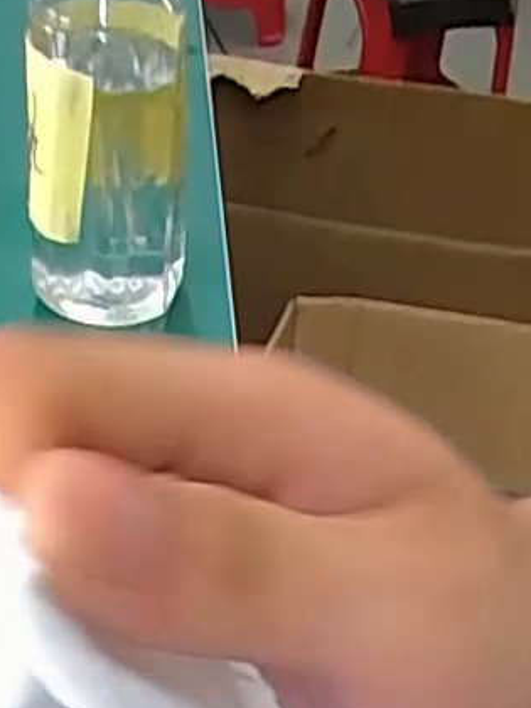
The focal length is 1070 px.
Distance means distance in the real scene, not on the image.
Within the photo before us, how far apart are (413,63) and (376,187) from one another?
38.40 inches

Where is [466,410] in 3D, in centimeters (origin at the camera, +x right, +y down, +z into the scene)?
(19.7, 5.7, 107.1)

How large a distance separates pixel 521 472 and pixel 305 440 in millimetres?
959

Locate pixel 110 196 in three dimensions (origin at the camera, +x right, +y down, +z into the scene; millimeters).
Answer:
(-69, -69, 484)

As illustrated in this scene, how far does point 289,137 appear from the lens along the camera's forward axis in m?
1.084

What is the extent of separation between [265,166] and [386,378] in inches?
9.64

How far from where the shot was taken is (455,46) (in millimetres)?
2170

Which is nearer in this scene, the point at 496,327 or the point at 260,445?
the point at 260,445

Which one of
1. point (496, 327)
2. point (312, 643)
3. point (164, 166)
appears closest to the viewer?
point (312, 643)

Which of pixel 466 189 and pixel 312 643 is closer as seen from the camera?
pixel 312 643

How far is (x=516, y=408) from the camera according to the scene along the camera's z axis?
3.505ft

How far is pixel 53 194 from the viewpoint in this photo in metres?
0.464

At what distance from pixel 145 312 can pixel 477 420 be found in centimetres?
62.6

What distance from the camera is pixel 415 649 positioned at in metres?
0.161

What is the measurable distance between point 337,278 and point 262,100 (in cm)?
23.5

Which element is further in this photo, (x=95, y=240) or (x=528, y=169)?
(x=528, y=169)

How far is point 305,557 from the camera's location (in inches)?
5.81

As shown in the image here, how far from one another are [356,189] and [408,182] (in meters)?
0.056

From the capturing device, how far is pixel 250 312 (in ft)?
3.673

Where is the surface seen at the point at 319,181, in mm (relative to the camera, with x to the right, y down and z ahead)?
(55, -177, 1148)

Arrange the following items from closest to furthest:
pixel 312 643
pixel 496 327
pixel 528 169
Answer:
1. pixel 312 643
2. pixel 496 327
3. pixel 528 169

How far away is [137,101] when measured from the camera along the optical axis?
0.443 m

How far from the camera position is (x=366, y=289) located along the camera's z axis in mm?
1227
